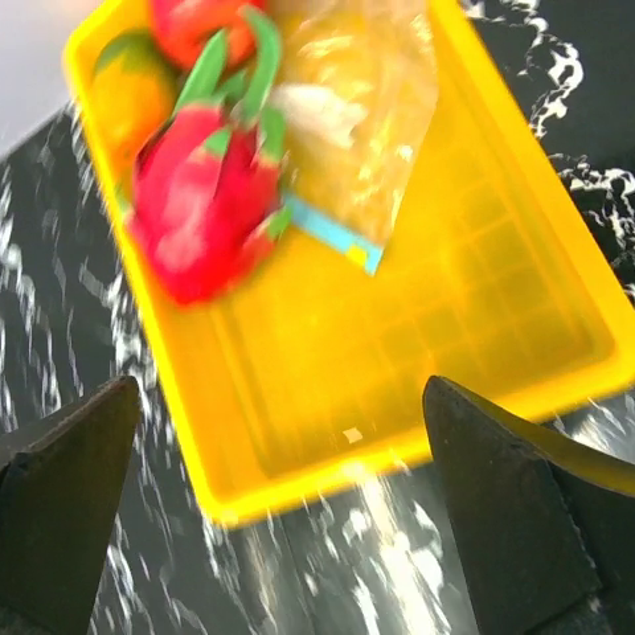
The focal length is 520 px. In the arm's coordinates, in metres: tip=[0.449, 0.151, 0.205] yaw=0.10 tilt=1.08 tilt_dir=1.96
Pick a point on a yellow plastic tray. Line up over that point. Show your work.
Yellow plastic tray: pixel (294, 377)
Where the gripper would land: (428, 391)
Gap right in the image: about -0.088 m
Gap up in the image: about 0.011 m
Image right, in the arm's axes = (cos(yaw), sin(yaw)) = (cos(0.10), sin(0.10)) = (0.995, 0.100)
Image up, in the arm's axes = (-sin(yaw), cos(yaw)) = (-0.100, 0.995)
Move = gap right * image right + gap up * image up = -0.088 * (0.995, 0.100) + 0.011 * (-0.100, 0.995) = (-0.089, 0.002) m
Target = tip + move = (0.449, 0.151) + (-0.089, 0.002) = (0.360, 0.153) m
Distance to move = sqrt((-0.089)^2 + 0.002^2) = 0.089 m
Lined up before moving (within 0.02 m)? 0.089 >= 0.02, so no
